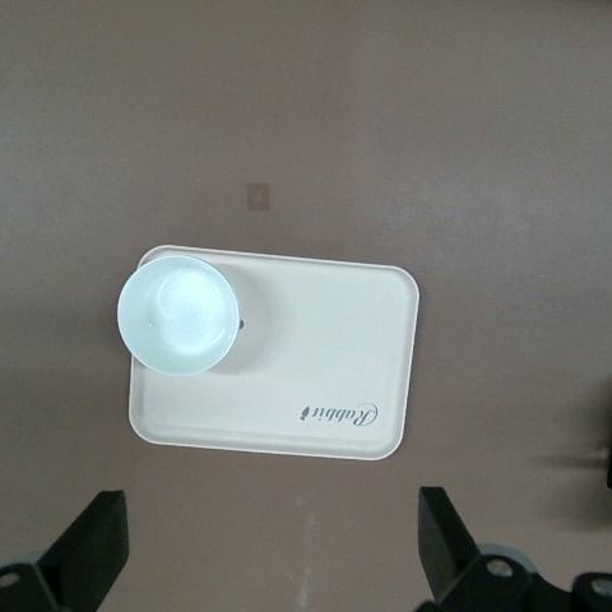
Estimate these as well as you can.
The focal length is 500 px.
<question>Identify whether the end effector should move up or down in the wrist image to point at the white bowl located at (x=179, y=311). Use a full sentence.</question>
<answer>The gripper, to aim squarely at the white bowl located at (x=179, y=311), must move in the image up.</answer>
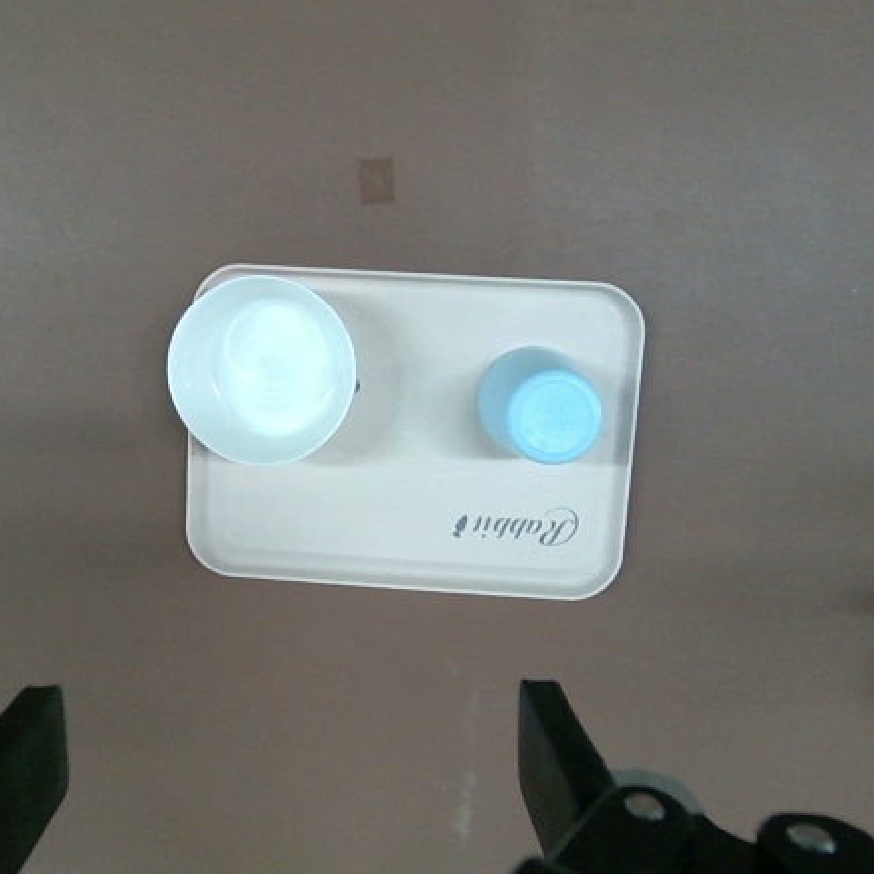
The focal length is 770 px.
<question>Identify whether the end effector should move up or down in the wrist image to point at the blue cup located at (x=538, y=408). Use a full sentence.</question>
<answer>The gripper, to aim squarely at the blue cup located at (x=538, y=408), must move in the image up.</answer>
